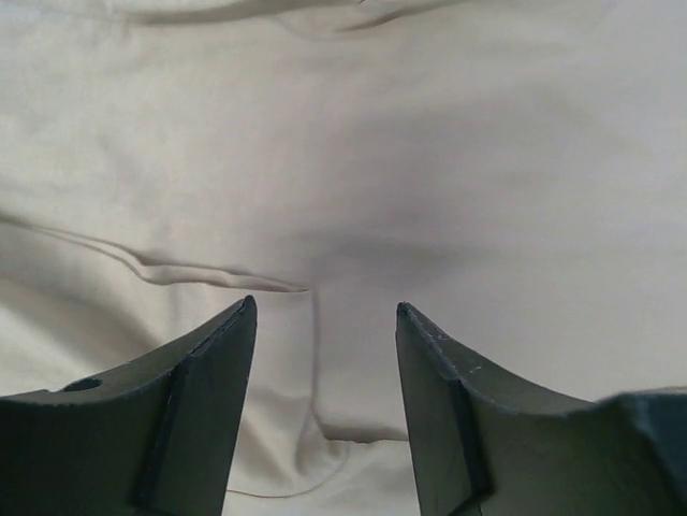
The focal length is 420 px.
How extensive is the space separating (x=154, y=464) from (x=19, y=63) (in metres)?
0.18

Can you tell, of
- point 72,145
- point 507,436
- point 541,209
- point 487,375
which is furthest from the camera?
point 541,209

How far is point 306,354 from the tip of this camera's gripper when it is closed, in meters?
0.06

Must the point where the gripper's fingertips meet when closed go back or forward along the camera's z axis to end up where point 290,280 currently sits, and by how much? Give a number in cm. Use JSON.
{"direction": "forward", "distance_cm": 4.9}

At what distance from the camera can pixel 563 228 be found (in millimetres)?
215

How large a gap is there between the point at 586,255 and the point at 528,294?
37 millimetres

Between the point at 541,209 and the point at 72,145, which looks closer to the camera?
the point at 72,145

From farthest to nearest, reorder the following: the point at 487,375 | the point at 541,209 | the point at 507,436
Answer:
the point at 541,209 > the point at 487,375 > the point at 507,436

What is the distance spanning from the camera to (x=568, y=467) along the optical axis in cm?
4.4

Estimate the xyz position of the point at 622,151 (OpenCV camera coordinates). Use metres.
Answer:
(0.143, -0.056, 0.212)

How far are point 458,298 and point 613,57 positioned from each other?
0.14 m

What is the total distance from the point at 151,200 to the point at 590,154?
21.2cm

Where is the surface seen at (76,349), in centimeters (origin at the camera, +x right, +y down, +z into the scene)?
(-12.1, 4.0, 18.9)

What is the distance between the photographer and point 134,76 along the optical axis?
173 mm

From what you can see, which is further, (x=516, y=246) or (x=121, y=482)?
(x=516, y=246)

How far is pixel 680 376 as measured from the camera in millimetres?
241

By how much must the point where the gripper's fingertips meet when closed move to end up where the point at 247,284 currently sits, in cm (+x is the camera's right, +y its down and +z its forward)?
(-3.8, -0.7, 4.6)

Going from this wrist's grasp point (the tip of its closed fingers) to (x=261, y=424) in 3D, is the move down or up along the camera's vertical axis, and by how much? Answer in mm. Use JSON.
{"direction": "down", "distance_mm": 64}

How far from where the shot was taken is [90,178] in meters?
0.18

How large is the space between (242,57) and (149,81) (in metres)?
0.04

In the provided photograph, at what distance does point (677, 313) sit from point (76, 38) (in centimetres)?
32.6

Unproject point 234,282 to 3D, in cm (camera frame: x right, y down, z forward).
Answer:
(-5.0, 1.0, 19.4)

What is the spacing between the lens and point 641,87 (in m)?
0.21

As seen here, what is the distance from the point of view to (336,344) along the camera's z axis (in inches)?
8.15

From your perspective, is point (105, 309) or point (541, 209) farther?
point (541, 209)

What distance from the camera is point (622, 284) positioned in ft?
0.74

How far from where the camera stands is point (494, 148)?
0.20m
